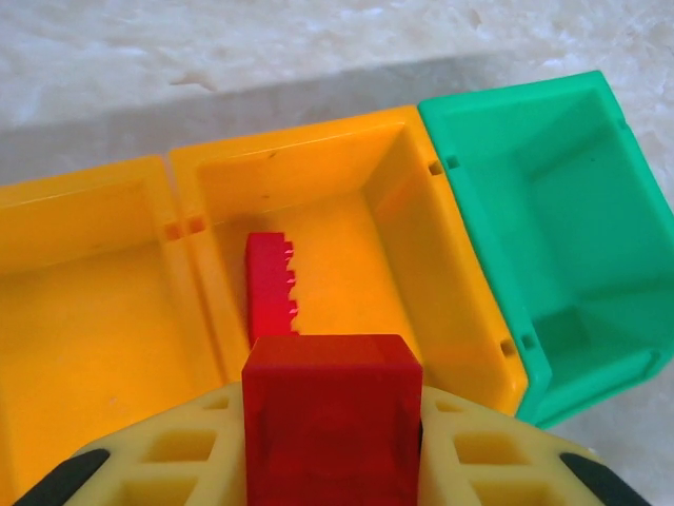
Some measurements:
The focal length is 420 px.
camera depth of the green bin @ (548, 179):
28.1 centimetres
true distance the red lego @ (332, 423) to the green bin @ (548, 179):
27.2 centimetres
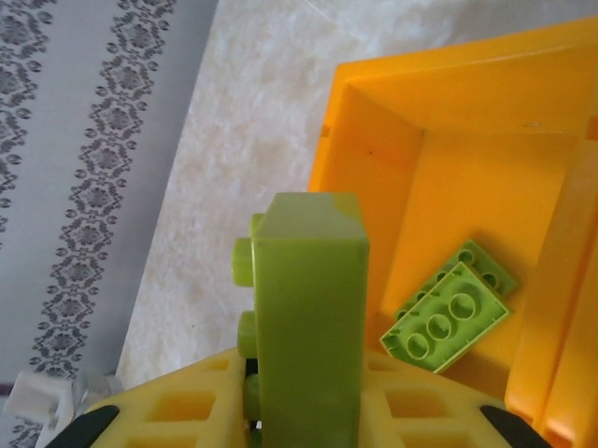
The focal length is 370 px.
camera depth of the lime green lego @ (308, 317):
6.6 centimetres
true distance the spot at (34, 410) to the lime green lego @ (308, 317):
23.6 centimetres
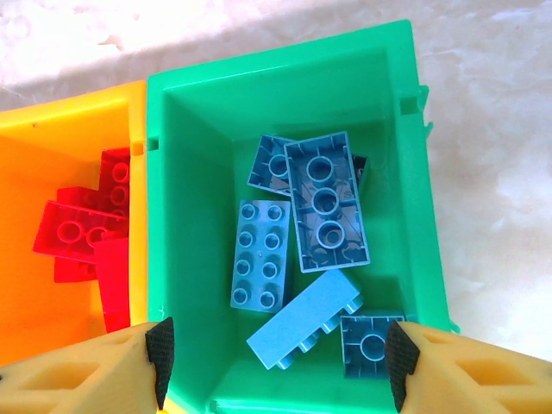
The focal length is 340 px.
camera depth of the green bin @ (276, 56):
14.3 centimetres
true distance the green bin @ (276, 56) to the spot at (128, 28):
19.5 centimetres
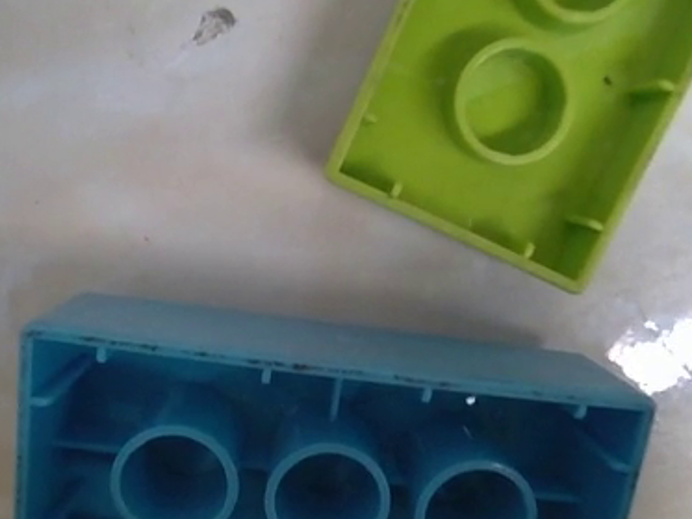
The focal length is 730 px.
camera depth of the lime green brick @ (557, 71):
8.2 centimetres
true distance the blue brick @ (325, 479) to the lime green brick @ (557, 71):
5.2 centimetres
